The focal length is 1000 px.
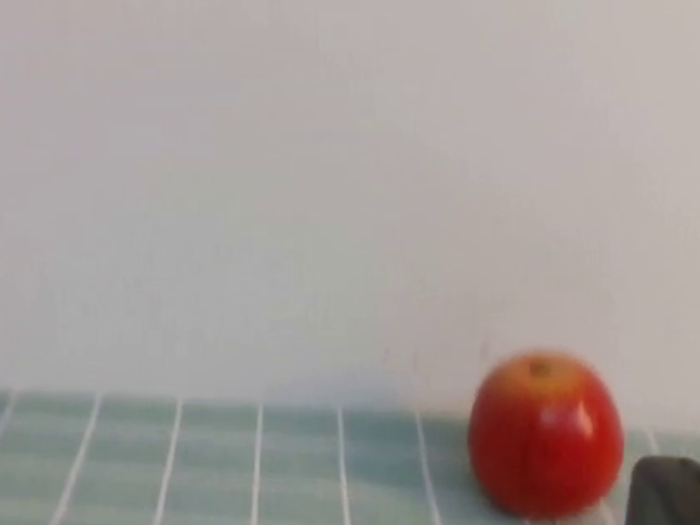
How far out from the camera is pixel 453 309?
616 mm

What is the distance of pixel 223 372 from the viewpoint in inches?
24.71

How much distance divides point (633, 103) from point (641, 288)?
11.8 centimetres

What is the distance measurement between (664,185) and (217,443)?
0.303 metres

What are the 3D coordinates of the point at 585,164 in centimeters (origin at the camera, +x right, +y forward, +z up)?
(13.4, 57.9, 5.6)

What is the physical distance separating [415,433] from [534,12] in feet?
0.870

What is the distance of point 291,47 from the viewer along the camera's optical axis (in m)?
0.539

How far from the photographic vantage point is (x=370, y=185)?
57.7 cm

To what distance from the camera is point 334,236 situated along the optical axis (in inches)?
23.23

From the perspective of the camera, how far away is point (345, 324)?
2.022 feet

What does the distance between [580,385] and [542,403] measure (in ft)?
0.080

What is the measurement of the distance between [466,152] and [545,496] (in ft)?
0.636

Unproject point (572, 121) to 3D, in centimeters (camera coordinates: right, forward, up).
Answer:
(12.4, 56.7, 7.9)

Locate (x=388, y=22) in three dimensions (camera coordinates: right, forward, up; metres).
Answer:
(0.021, 0.537, 0.128)

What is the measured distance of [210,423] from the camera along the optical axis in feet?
2.042

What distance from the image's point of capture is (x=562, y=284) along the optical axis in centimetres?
61.3

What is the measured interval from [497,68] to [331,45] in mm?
92

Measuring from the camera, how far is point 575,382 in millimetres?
543
